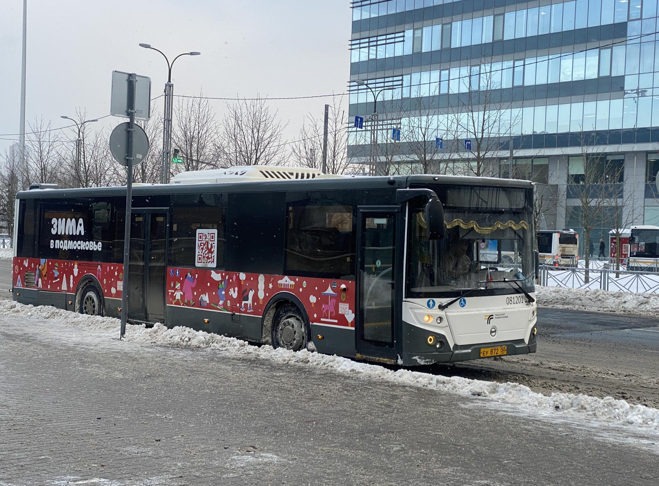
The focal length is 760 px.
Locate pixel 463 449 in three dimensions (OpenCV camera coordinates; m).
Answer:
(1.10, 1.70, 6.26)

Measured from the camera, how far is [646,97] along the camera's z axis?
163ft

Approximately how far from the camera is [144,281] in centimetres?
1364

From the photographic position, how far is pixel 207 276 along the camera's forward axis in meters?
12.4

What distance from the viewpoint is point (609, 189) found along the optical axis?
40750 millimetres

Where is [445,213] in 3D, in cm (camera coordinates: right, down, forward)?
(145, -37, 949)

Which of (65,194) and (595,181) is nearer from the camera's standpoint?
(65,194)

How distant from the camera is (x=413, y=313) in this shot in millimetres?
9312

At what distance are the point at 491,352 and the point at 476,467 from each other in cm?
412

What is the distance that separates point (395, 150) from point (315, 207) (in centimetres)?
2294

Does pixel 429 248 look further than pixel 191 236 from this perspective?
No

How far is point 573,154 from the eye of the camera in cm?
5294

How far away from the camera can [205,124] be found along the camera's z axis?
37656mm

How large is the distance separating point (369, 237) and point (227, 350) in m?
2.92

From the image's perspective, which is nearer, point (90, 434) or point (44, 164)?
point (90, 434)

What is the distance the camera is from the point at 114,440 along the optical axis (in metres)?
6.40

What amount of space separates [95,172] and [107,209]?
1110 inches

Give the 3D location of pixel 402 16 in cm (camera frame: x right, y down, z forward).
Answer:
(593, -1849, 6209)

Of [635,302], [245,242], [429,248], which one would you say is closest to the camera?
[429,248]

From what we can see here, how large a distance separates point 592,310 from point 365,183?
13083 mm

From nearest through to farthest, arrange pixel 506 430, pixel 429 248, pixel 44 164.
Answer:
pixel 506 430 → pixel 429 248 → pixel 44 164

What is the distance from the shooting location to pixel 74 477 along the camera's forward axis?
539 cm

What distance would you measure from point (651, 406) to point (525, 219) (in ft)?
10.1
